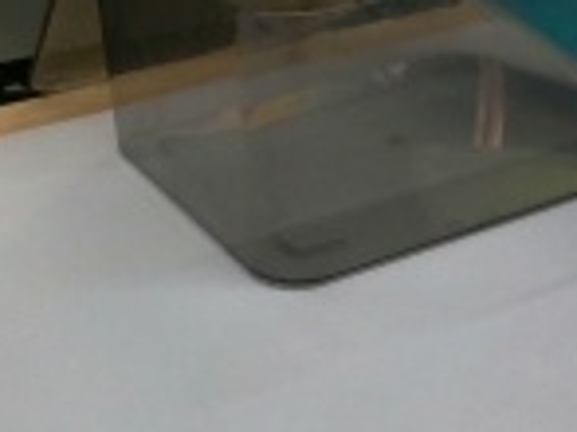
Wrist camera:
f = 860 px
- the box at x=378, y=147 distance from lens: 299 millimeters.
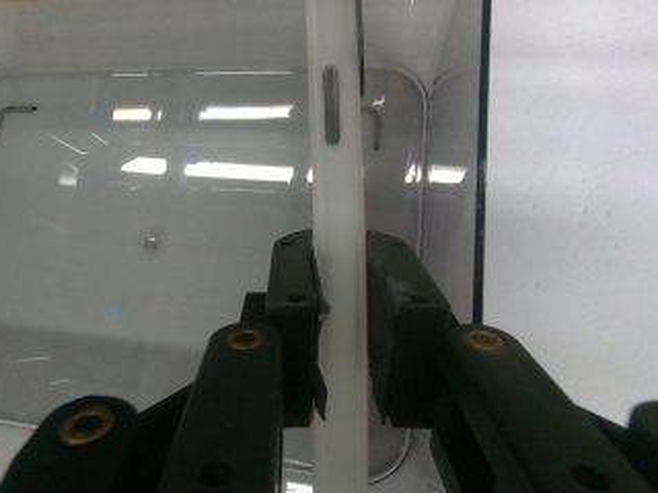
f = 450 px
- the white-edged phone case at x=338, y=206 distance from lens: 89 millimeters.
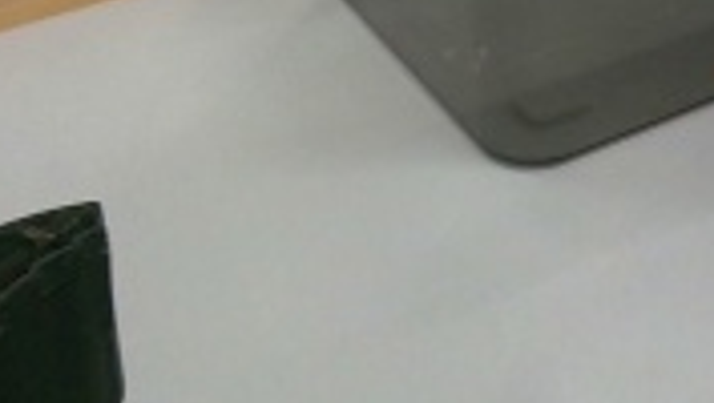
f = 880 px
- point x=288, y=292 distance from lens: 253 millimeters.
